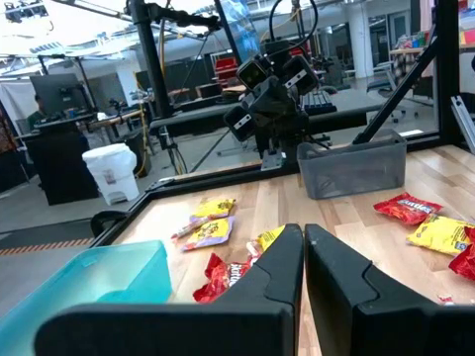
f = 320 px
The gap from the gripper tips to the yellow packet at pixel x=439, y=235 is around 0.343 m.
In the photo, the shiny red packet at pixel x=411, y=209 is found to the right of the gripper.
Seen from the camera, the shiny red packet at pixel x=411, y=209 lies at a depth of 0.476 m.
